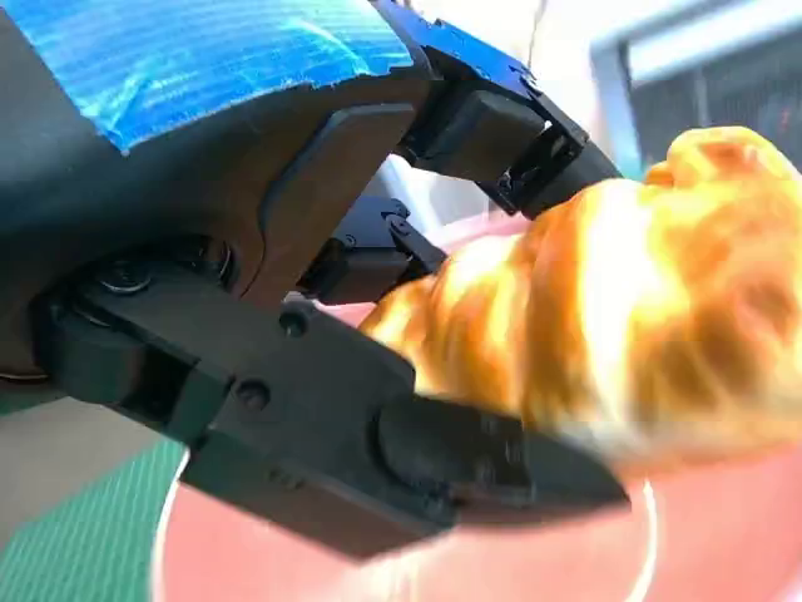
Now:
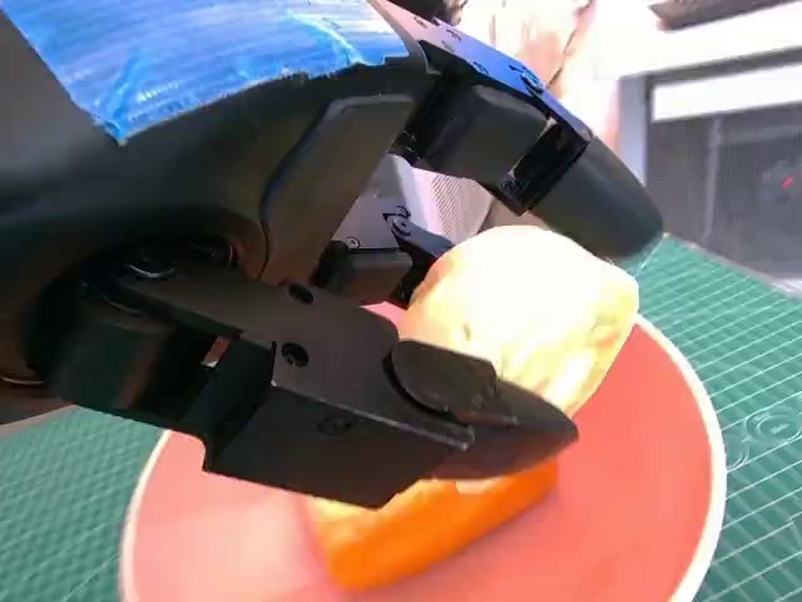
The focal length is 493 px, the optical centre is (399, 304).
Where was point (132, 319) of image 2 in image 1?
on the gripper
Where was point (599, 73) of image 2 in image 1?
[571, 43]
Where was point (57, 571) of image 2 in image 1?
out of view
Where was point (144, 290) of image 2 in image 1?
on the gripper
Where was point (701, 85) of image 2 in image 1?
[676, 33]
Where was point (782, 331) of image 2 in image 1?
out of view
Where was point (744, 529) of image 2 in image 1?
out of view
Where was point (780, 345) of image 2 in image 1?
out of view
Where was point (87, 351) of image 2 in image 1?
on the gripper
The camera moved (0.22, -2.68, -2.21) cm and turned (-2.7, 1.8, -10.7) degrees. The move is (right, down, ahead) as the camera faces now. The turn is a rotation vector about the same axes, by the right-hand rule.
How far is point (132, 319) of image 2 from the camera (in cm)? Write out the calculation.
Match in image 1: it moves with the camera, so can't triangulate
Depth ≈ 5.8 cm
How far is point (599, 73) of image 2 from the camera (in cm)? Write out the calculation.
Match in image 1: (571, 43)
Lens distortion: small
Corrected for the turn = (571, 43) rotated by (2.7, -1.8, 10.7) degrees = (606, 52)
Parallax in y = 52 − 73 = -21 px
Pixels from centre = 52 − 304 = -252 px
Depth = (focal length × move down − pixels from centre × move ahead) / parallax = (493 × (-2.68) − (-252) × (-2.21)) / (-21) = (-1321.24 − 556.92) / (-21) = -1878.16 / (-21) = 89.4 cm
